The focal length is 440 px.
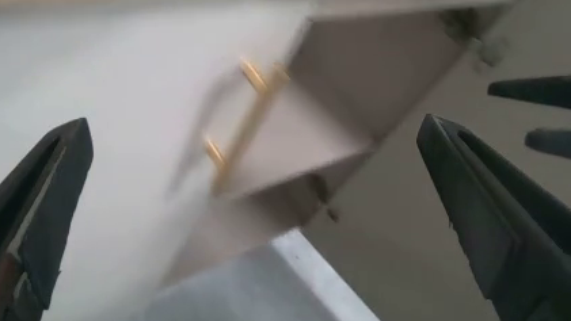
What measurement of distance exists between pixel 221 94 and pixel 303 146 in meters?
0.419

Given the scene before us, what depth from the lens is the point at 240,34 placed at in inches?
9.69

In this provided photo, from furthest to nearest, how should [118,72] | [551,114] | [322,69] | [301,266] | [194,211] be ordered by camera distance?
[301,266]
[322,69]
[551,114]
[194,211]
[118,72]

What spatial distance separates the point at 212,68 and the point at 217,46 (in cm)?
1.8

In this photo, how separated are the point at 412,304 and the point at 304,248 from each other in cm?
31.2

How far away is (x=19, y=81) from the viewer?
0.572 feet

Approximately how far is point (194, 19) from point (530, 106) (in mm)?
531

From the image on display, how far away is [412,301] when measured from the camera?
2.821ft

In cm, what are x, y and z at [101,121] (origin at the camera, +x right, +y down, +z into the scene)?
(-10.2, -2.2, 23.4)

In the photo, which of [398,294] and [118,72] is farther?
[398,294]

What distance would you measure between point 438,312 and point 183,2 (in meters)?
0.789

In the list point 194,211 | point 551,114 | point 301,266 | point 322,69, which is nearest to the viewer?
point 194,211

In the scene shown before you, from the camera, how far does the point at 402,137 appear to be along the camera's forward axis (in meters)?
0.742

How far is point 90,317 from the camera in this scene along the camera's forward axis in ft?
1.977

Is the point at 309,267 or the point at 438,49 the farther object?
the point at 309,267

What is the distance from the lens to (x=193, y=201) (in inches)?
17.32

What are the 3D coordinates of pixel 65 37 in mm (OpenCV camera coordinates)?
(-90, -51, 171)

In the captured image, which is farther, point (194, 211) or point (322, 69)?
point (322, 69)

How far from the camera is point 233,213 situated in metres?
0.906

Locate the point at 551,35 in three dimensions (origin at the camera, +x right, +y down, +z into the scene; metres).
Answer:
(0.314, -0.149, 0.568)

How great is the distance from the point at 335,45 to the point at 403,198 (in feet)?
0.943

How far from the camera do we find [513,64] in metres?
0.604

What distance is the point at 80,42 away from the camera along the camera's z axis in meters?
0.178
